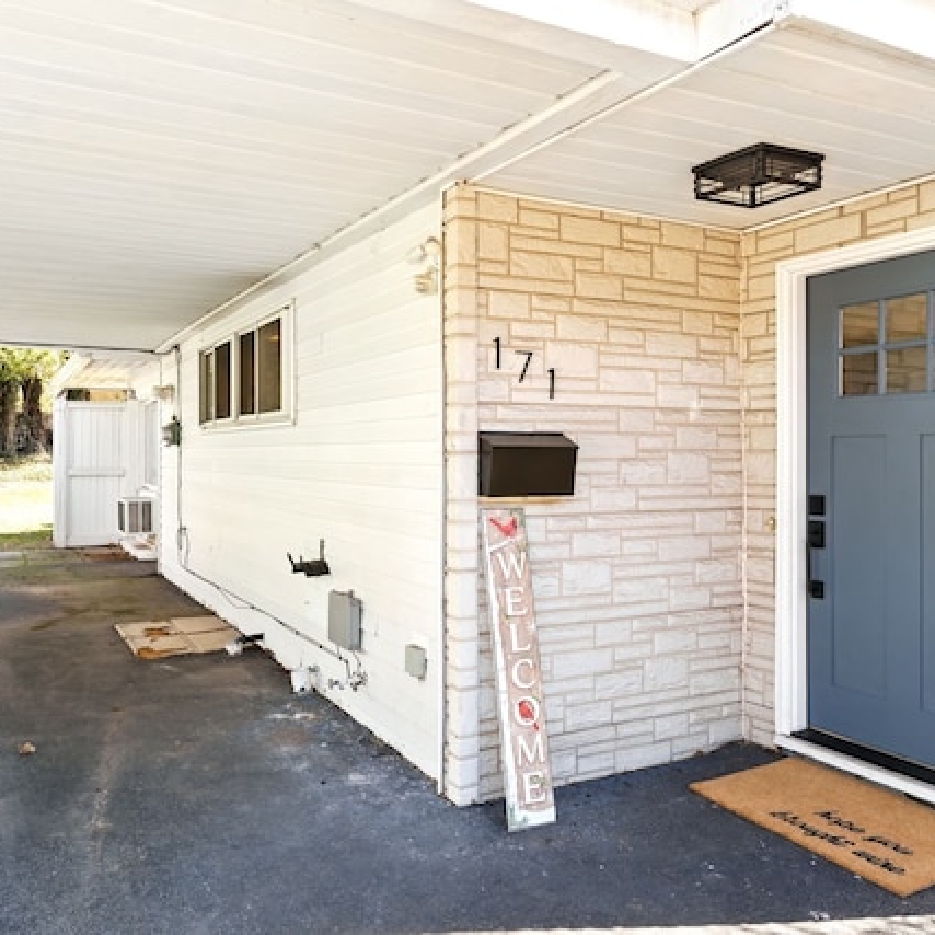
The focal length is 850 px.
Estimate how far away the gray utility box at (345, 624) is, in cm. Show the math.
Endpoints: (345, 590), (344, 649)
True size ≈ 31.9 cm
Size in the image = √((345 - 344)² + (649 - 590)²) = 59 px
Distance from the camera = focal length × true size / size in the image = 850 × 31.9 / 59 = 459.6 cm
